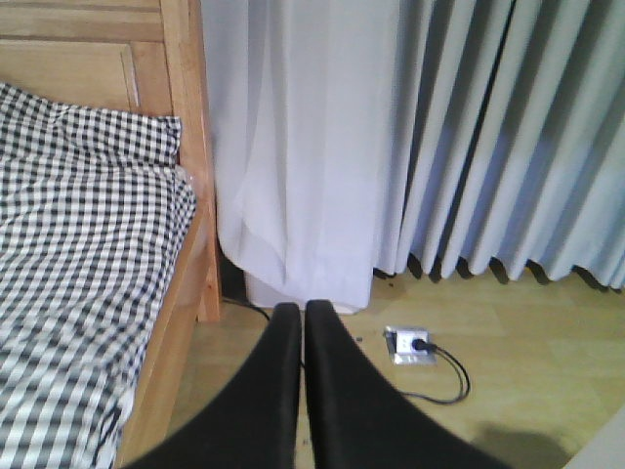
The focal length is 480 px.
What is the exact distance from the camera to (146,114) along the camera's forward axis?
1007 mm

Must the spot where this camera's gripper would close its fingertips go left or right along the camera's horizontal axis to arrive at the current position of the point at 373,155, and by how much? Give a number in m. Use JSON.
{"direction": "right", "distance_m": 0.167}

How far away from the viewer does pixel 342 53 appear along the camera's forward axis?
1035 mm

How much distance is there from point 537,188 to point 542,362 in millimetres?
482

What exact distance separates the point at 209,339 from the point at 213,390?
0.520ft

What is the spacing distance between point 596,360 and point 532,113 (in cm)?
71.4

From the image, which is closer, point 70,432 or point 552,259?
point 70,432

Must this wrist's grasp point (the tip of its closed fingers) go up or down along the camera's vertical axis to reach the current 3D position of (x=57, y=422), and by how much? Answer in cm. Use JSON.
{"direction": "down", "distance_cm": 17.6}

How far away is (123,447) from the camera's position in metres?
0.603

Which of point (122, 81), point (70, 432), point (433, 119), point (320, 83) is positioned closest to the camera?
point (70, 432)

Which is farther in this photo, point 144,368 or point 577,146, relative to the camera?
point 577,146

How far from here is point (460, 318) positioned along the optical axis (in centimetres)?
144.3

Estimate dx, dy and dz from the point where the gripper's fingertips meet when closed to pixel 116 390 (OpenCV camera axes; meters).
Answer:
(-0.211, 0.171, 0.434)

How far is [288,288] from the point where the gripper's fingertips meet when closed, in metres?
1.162

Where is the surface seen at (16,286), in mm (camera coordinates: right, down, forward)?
(-388, 100, 662)

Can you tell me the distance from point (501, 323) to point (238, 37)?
1084 mm

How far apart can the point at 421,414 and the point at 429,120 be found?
3.938 feet

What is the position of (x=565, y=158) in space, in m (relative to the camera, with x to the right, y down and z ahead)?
(0.706, -0.146, 1.307)

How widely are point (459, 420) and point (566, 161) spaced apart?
734 millimetres

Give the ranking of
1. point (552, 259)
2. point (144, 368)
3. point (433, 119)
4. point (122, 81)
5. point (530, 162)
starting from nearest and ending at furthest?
1. point (144, 368)
2. point (122, 81)
3. point (433, 119)
4. point (530, 162)
5. point (552, 259)

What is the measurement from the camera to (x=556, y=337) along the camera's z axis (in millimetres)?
1411

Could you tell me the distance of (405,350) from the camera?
1310 mm

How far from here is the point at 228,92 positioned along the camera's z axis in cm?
108.8

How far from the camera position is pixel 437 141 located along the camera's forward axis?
1.246 meters

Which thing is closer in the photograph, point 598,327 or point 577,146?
point 577,146

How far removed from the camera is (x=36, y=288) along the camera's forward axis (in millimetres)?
661

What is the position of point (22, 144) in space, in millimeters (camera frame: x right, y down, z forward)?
(-504, -125, 879)
